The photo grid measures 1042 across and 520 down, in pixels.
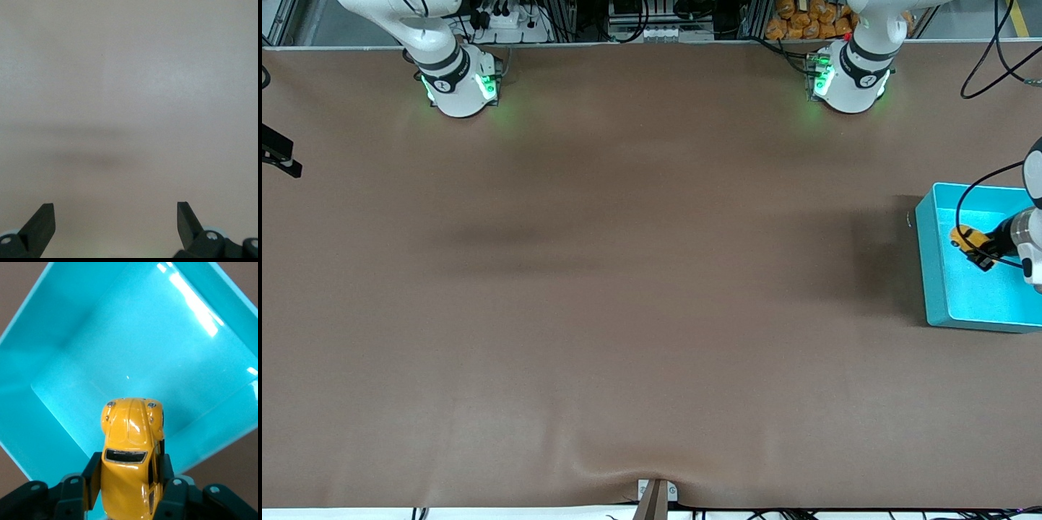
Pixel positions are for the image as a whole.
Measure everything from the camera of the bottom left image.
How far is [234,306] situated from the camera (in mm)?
189

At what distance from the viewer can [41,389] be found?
36.6 centimetres

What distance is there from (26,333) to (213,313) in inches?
8.79

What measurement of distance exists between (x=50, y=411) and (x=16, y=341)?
15.7 cm

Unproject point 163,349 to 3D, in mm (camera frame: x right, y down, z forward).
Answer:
(48, -57, 284)

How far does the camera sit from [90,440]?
35.6 centimetres

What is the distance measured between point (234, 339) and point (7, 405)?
330mm

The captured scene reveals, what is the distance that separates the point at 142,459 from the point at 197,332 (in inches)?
7.62

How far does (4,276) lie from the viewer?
345 mm

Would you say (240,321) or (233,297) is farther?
(240,321)

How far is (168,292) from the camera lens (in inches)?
10.51

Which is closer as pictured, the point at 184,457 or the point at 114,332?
the point at 184,457

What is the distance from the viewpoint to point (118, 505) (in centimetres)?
14.0

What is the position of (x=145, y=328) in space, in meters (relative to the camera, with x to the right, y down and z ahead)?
(0.022, -0.086, 0.287)

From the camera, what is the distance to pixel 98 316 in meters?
0.305

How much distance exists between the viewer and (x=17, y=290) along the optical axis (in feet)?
1.125

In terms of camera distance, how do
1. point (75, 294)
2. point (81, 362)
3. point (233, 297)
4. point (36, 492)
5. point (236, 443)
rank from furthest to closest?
point (81, 362) > point (236, 443) > point (75, 294) > point (233, 297) > point (36, 492)
